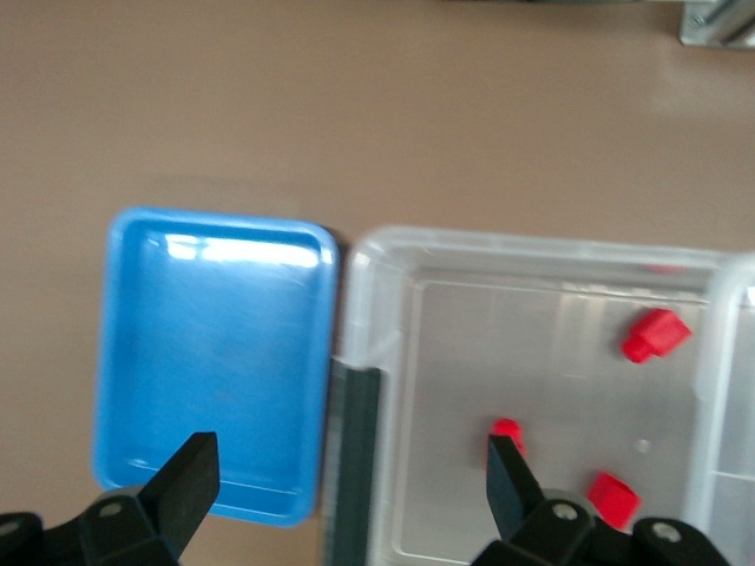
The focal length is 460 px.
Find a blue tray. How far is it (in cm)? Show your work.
Position in the image: (218, 313)
Endpoints: (100, 356), (326, 376)
Span in pixels = √((326 - 100)² + (376 - 356)²) = 227 px
Actual span ≈ 26.2 cm
Depth = focal length · actual span / span in pixels = 460 · 26.2 / 227 = 53.1 cm
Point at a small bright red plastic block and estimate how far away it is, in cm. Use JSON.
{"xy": [615, 500], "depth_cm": 44.6}
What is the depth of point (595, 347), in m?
0.472
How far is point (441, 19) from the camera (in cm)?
48.0
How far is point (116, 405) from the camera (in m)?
0.527
